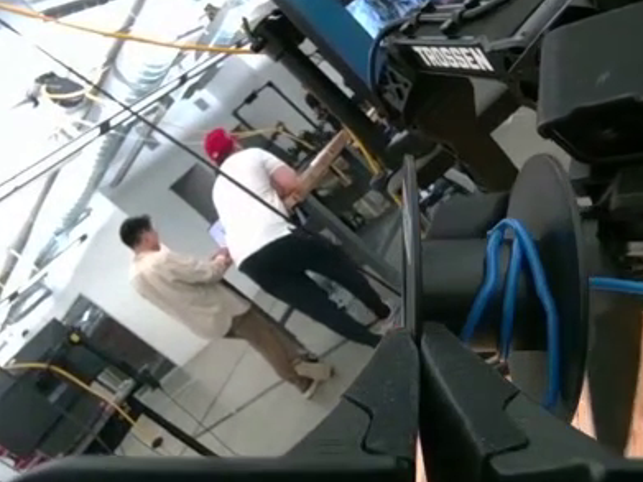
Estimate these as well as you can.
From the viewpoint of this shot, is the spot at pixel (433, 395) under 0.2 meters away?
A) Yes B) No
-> A)
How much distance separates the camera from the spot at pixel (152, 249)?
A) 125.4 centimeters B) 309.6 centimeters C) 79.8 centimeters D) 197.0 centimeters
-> B)
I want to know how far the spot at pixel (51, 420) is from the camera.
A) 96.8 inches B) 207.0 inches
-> A)
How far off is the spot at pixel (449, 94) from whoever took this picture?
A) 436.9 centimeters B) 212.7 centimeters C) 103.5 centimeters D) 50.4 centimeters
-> D)
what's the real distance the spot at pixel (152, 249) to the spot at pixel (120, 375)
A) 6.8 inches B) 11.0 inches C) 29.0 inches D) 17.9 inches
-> C)
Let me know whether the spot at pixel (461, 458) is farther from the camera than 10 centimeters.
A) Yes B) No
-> B)
